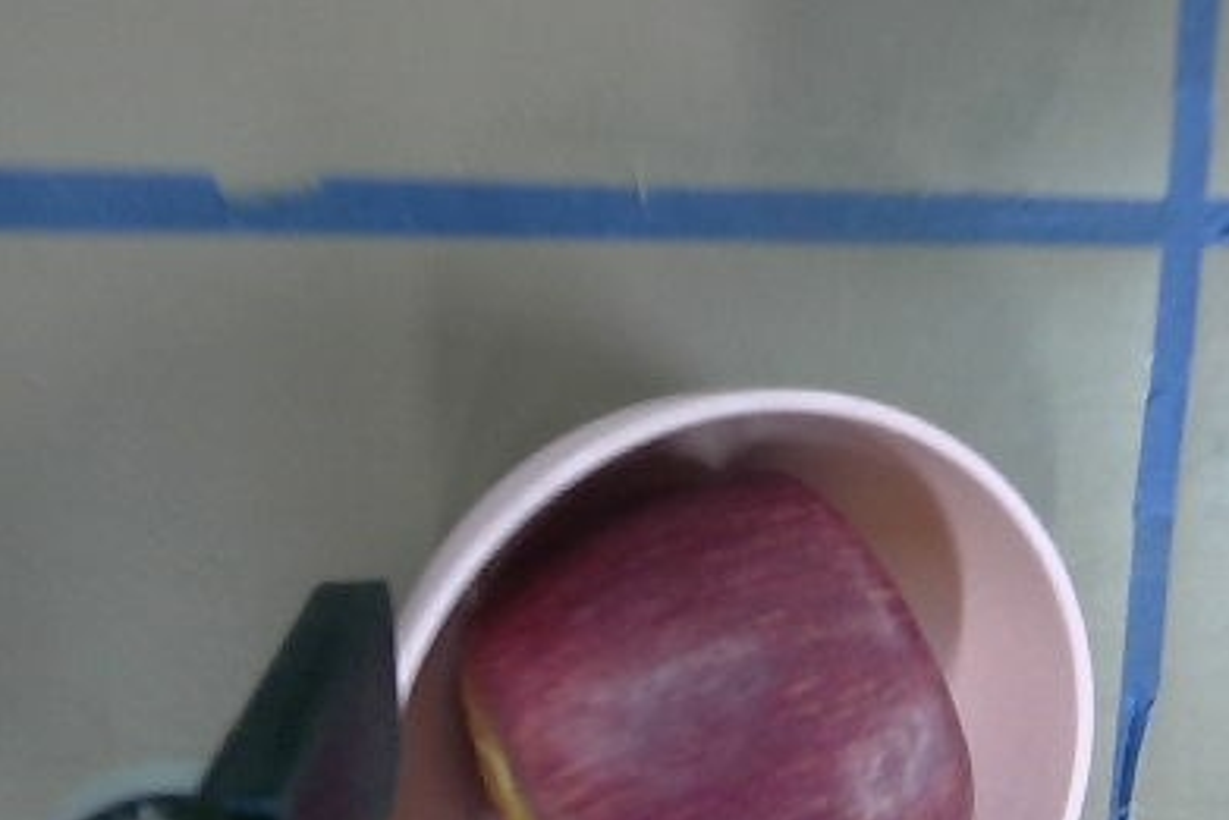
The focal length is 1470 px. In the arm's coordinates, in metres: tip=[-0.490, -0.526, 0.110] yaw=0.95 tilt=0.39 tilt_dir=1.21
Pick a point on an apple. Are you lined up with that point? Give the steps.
Apple: at (724, 768)
Spot straight below the gripper: (615, 452)
Offset right in the picture ≈ 0.009 m
Offset up in the picture ≈ -0.044 m
Picture right, in the arm's axes = (cos(yaw), sin(yaw)) = (cos(0.95), sin(0.95)) = (0.582, 0.813)
Picture up, in the arm's axes = (-sin(yaw), cos(yaw)) = (-0.813, 0.582)
Move = offset right * picture right + offset up * picture up = 0.009 * (0.582, 0.813) + (-0.044) * (-0.813, 0.582) = (0.041, -0.018) m
Target = tip + move = (-0.490, -0.526) + (0.041, -0.018) = (-0.449, -0.544) m
Distance to move = sqrt(0.041^2 + (-0.018)^2) = 0.045 m
Lined up (within 0.02 m)? 0.045 >= 0.02, so no
